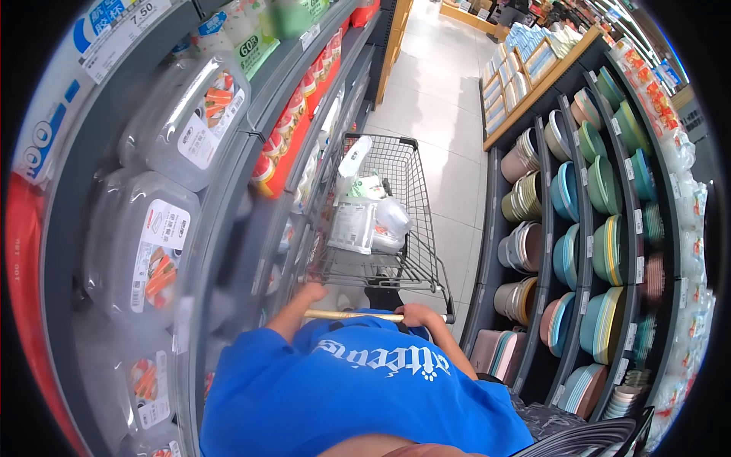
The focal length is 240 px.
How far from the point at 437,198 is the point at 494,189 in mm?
529

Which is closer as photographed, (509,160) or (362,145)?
(362,145)

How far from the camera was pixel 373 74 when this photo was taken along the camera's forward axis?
145.6cm

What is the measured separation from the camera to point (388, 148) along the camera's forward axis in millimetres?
1168

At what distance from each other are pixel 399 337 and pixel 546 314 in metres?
1.07

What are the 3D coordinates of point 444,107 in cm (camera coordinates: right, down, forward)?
(84.9, -136.1, 208.5)

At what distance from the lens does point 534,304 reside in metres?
1.02

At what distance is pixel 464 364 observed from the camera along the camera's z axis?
18.63 inches

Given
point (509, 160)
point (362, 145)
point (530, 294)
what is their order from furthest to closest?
point (509, 160)
point (530, 294)
point (362, 145)

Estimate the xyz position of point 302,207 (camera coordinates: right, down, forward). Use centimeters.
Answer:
(-24.4, -11.9, 90.8)

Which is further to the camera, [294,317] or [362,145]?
[362,145]

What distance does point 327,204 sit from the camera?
1.30m

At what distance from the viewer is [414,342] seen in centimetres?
40.9

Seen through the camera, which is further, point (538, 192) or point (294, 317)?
point (538, 192)

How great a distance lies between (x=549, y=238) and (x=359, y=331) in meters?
1.25

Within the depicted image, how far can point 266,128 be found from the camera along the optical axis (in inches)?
14.58

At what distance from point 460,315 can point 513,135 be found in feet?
5.09

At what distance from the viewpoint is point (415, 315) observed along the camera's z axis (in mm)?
622

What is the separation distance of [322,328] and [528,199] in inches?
60.86

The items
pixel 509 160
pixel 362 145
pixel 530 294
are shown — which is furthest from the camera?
pixel 509 160

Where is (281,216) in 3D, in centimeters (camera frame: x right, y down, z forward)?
(-23.6, -5.9, 64.7)

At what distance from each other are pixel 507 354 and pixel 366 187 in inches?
51.42

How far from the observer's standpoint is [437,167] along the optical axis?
1.87m
